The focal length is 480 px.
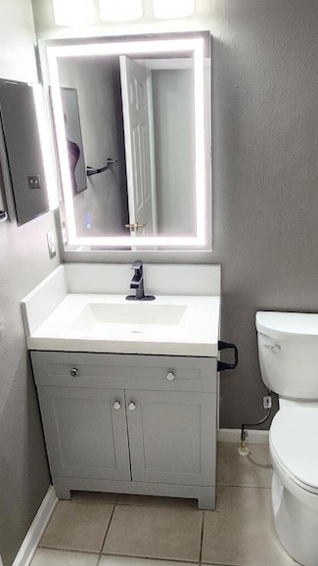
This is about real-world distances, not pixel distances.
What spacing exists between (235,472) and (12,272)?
1371mm

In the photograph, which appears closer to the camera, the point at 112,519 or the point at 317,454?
the point at 317,454

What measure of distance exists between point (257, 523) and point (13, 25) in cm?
210

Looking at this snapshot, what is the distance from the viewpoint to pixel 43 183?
185cm

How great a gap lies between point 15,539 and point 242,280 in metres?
1.34

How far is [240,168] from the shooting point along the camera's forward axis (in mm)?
1949

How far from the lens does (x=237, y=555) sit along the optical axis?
5.88ft

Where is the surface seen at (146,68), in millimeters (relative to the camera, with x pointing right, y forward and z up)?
(-50, 1902, 853)

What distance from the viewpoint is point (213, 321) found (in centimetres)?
188

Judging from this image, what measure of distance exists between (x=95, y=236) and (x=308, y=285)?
3.16ft

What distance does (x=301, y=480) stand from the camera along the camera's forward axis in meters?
1.57

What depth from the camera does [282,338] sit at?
6.40ft

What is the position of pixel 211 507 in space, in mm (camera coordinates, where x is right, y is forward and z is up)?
(222, 1991, -943)

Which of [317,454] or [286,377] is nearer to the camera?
[317,454]

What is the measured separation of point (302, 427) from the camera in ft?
5.94

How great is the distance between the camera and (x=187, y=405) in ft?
5.89

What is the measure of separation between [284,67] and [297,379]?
124 centimetres

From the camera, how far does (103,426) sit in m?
1.89

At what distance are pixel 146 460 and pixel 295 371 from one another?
2.34ft

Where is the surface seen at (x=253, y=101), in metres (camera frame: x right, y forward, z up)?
(0.37, 1.86, 0.71)
